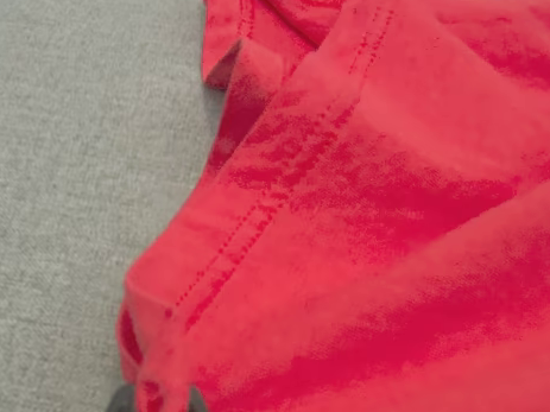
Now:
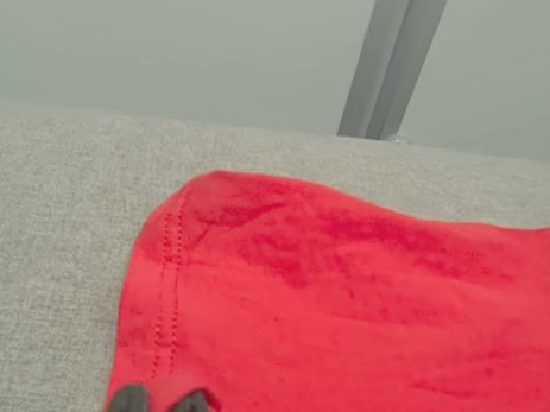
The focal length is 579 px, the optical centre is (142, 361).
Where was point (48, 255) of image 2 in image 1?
[162, 57]
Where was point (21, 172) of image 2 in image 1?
out of view
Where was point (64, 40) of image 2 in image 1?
out of view
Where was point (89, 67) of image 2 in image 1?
out of view
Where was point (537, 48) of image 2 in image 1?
out of view
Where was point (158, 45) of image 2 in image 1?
out of view
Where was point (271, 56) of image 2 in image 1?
out of view
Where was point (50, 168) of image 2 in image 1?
out of view
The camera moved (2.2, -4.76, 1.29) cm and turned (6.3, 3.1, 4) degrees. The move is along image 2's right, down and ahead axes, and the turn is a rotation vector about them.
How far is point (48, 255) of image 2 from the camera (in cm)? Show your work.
Match in image 1: (162, 57)
Lens distortion: small
Without the rotation = (162, 57) rotated by (-6.3, -3.1, -4) degrees = (112, 134)
Disparity in y = 134 - 255 = -121 px
Pixels from centre = 134 - 361 = -227 px
Depth = (focal length * move down - pixels from centre * move ahead) / disparity = (579 * (-4.76) - (-227) * 1.29) / (-121) = (-2756.04 - (-292.83)) / (-121) = -2463.21 / (-121) = 20.4 cm
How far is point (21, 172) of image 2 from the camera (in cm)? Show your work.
Match in image 1: out of view, so can't triangulate
Depth by eye ≈ 24.7 cm
